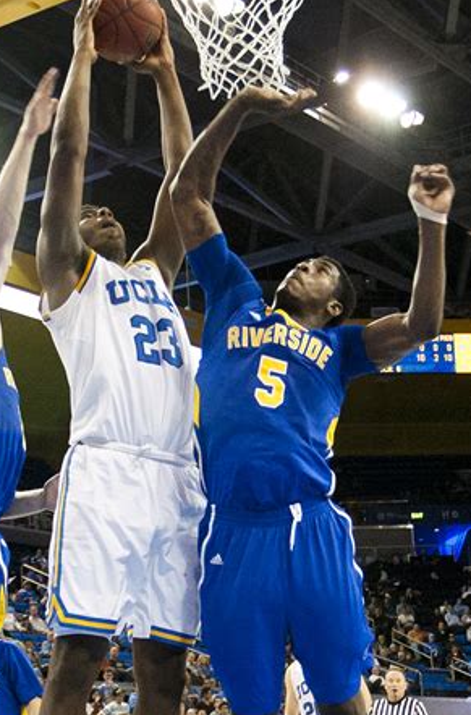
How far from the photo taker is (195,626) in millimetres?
4440

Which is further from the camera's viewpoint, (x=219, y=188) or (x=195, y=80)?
(x=219, y=188)

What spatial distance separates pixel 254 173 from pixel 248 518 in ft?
63.3

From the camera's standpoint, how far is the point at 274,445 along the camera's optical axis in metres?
4.47

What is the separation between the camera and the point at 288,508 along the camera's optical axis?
14.5 ft

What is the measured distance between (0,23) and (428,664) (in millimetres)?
24788

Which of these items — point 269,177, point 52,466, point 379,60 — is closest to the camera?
point 379,60

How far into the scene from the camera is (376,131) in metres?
19.9

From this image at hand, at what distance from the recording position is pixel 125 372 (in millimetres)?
4573

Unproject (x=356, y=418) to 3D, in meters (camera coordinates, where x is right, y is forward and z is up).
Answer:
(3.21, 35.22, -1.61)

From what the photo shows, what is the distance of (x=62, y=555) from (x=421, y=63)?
50.8ft

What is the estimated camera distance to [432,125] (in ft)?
71.1

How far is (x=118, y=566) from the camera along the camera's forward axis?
4280 mm

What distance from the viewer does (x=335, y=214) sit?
82.8 feet

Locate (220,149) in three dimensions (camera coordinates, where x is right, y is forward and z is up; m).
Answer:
(-0.05, 4.72, 0.73)

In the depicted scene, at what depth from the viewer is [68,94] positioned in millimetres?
4662

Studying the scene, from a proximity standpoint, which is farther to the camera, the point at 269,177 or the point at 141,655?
the point at 269,177

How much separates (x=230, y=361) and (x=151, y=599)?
0.90m

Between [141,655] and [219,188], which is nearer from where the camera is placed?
[141,655]

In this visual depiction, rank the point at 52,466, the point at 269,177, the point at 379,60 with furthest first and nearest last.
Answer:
the point at 52,466 → the point at 269,177 → the point at 379,60

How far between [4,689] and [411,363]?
21.7 metres

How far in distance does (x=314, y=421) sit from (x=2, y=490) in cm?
138

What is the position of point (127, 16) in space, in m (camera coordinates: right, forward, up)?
(-0.40, 4.95, 1.26)
